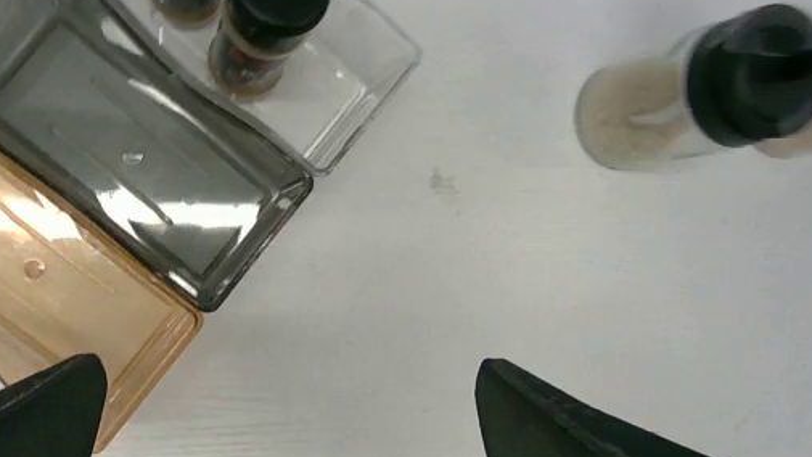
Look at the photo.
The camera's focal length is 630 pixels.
Determine the axial distance between the fingertips and the stepped tray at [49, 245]. -> 5.7 inches
The gripper must shift which way to line up with the stepped tray, left or right? -> Left
Forward gap along the gripper's pointing direction between gripper tips and the rounder black-capped bottle? -> 6.9 inches
Should the end effector go left or right so it's aligned with the rounder black-capped bottle? -> Right
